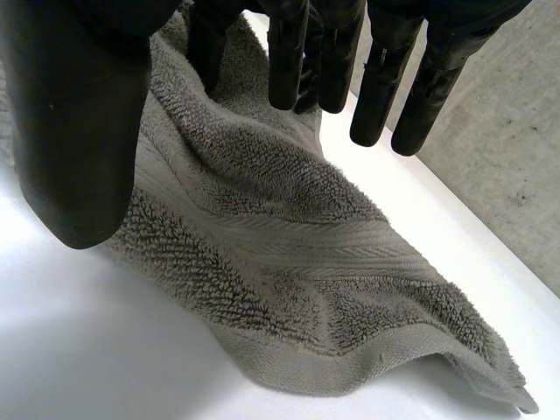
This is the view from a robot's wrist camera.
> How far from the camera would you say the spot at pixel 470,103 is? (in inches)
Somewhere near 25.2 inches.
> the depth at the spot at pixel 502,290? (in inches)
Depth: 17.7 inches.
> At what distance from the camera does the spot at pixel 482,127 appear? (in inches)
Roughly 24.8 inches from the viewpoint.
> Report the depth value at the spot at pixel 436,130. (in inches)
I'd say 26.8 inches.
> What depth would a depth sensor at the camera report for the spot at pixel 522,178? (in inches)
It's 23.5 inches away.
